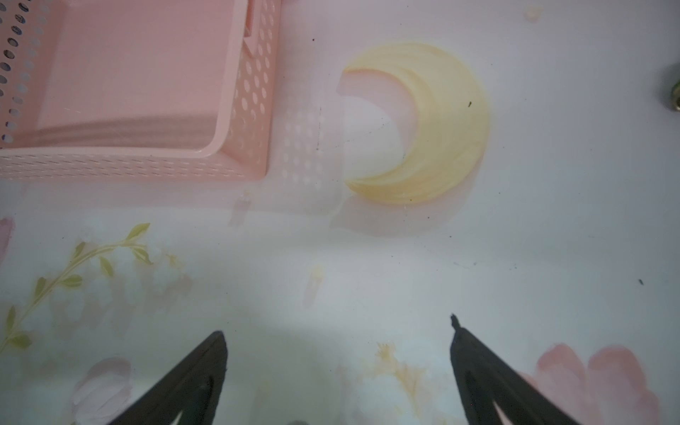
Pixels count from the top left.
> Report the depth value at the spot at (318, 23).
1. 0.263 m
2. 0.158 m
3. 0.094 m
1
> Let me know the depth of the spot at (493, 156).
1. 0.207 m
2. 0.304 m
1
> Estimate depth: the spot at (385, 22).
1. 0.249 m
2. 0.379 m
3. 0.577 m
1
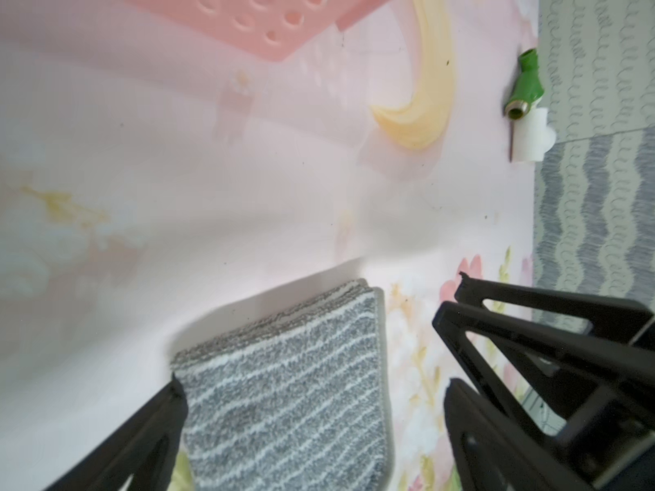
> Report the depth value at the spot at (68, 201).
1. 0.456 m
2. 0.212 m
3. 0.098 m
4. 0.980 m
3
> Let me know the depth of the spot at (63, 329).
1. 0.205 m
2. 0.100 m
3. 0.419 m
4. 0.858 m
2
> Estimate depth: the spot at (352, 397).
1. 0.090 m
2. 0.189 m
2
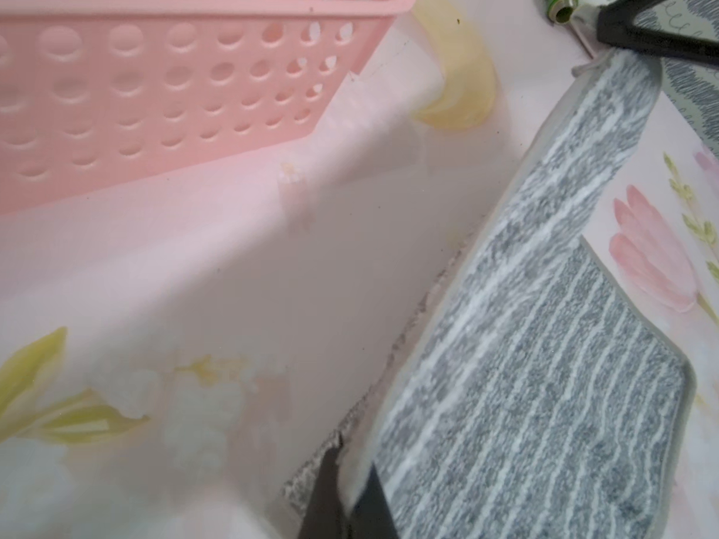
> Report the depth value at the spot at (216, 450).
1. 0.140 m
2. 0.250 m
1
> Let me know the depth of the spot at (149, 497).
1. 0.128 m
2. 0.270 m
1
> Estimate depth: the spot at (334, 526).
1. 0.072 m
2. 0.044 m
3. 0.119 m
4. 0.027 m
1
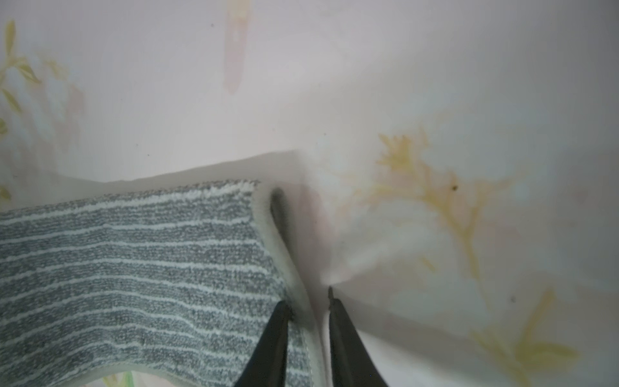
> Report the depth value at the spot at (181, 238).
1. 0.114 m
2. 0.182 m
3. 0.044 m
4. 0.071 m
1
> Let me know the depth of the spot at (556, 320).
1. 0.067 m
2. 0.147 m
1
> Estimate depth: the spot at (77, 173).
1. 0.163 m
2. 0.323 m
1
